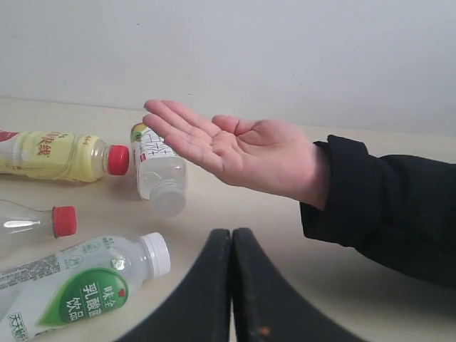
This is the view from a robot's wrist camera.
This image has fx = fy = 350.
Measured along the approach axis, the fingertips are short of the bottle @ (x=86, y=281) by twelve centimetres.
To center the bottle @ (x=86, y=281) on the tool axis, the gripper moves eleven centimetres to the left and eleven centimetres down.
